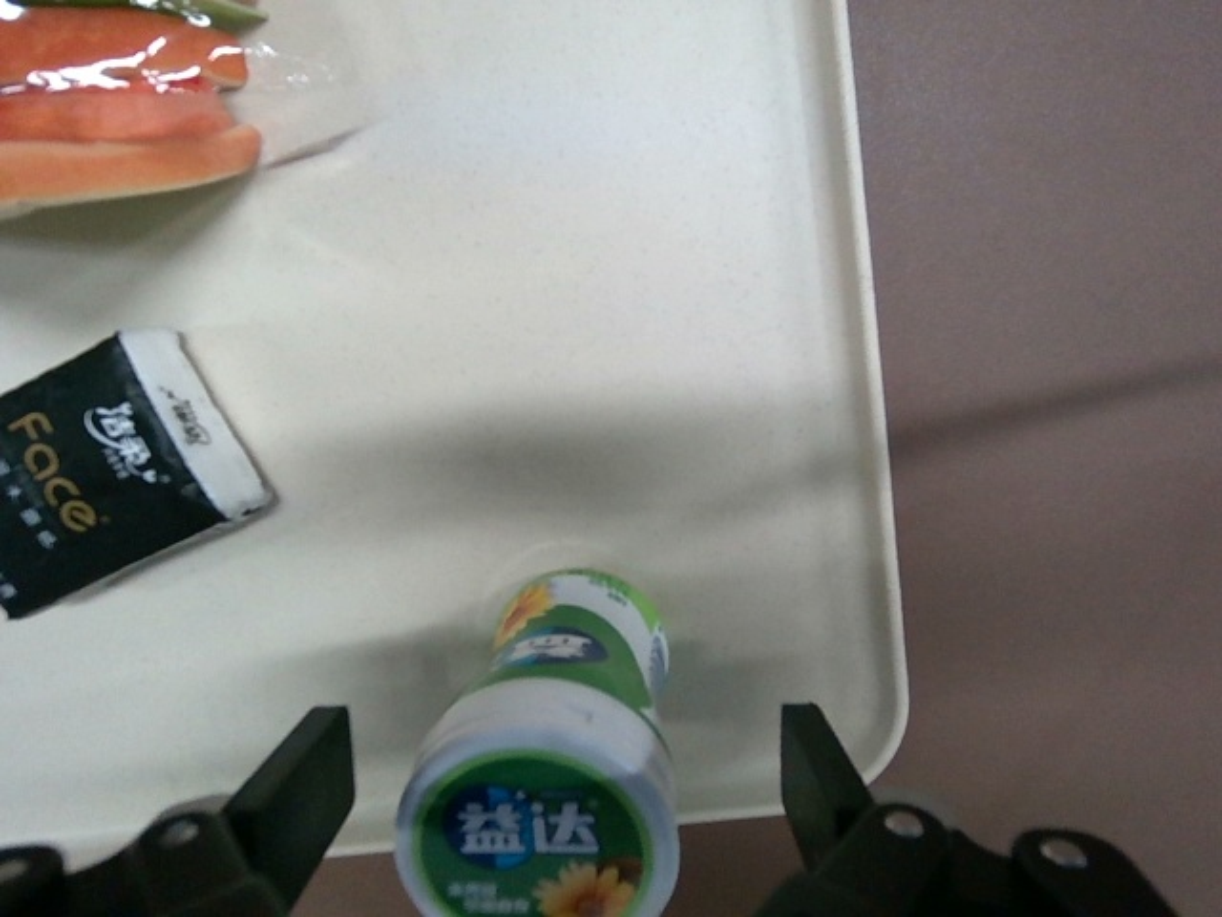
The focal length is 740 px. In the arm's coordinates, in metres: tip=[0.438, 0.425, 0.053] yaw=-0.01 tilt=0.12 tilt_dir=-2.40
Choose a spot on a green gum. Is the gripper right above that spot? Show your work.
Green gum: pixel (554, 765)
Spot straight below the gripper: (573, 712)
Gap right in the image ≈ 0.002 m
Gap up in the image ≈ 0.008 m (measured in the arm's xy plane; from this camera angle, the point appears below the landing spot)
Image right, in the arm's axes = (cos(yaw), sin(yaw)) = (cos(-0.01), sin(-0.01)) = (1.000, -0.010)
Image up, in the arm's axes = (-sin(yaw), cos(yaw)) = (0.010, 1.000)
Move = gap right × image right + gap up × image up = 0.002 × (1.000, -0.010) + 0.008 × (0.010, 1.000) = (0.002, 0.008) m
Goal = tip + move = (0.438, 0.425) + (0.002, 0.008) = (0.440, 0.433) m
Distance to move = √(0.002² + 0.008²) = 0.008 m
Lined up (within 0.02 m)? 0.008 < 0.02, so yes
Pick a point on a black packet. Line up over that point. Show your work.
Black packet: pixel (115, 469)
Spot straight below the gripper: (573, 712)
Gap right in the image ≈ -0.121 m
Gap up in the image ≈ 0.045 m
Image right, in the arm's axes = (cos(yaw), sin(yaw)) = (cos(-0.01), sin(-0.01)) = (1.000, -0.010)
Image up, in the arm's axes = (-sin(yaw), cos(yaw)) = (0.010, 1.000)
Move = gap right × image right + gap up × image up = -0.121 × (1.000, -0.010) + 0.045 × (0.010, 1.000) = (-0.121, 0.046) m
Goal = tip + move = (0.438, 0.425) + (-0.121, 0.046) = (0.317, 0.471) m
Distance to move = √((-0.121)² + 0.046²) = 0.129 m
Lined up before moving (within 0.02 m)? 0.129 ≥ 0.02, so no
